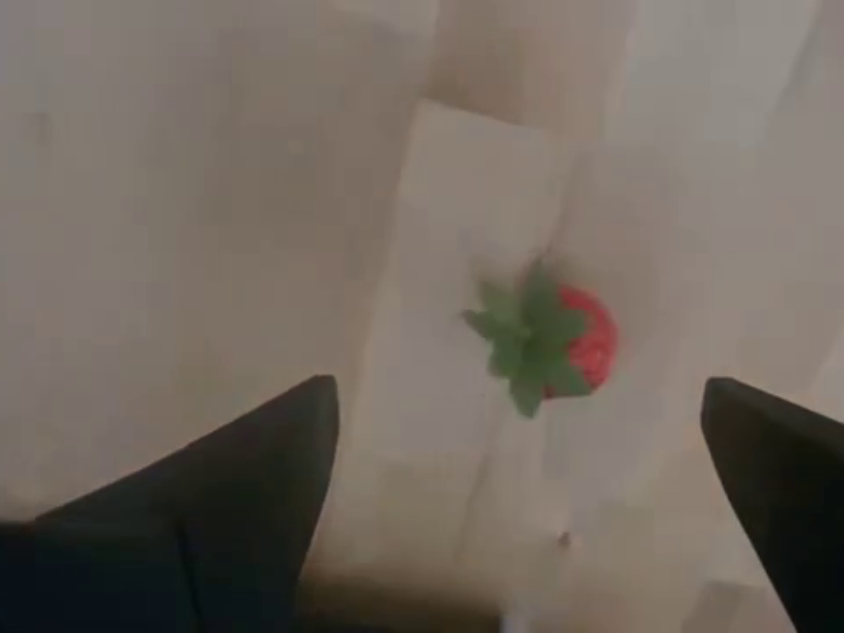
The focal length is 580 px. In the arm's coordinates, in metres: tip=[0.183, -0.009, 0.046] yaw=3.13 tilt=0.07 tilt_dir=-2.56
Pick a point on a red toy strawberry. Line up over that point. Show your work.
Red toy strawberry: pixel (545, 324)
Spot straight below the gripper: (482, 313)
Gap right in the image ≈ 0.015 m
Gap up in the image ≈ 0.002 m
Image right, in the arm's axes = (cos(yaw), sin(yaw)) = (cos(3.13), sin(3.13)) = (-1.000, 0.012)
Image up, in the arm's axes = (-sin(yaw), cos(yaw)) = (-0.012, -1.000)
Move = gap right * image right + gap up * image up = 0.015 * (-1.000, 0.012) + 0.002 * (-0.012, -1.000) = (-0.015, -0.002) m
Target = tip + move = (0.183, -0.009) + (-0.015, -0.002) = (0.168, -0.011) m
Length of the move = sqrt((-0.015)^2 + (-0.002)^2) = 0.015 m
Already lined up (within 0.02 m)? 0.015 < 0.02, so yes
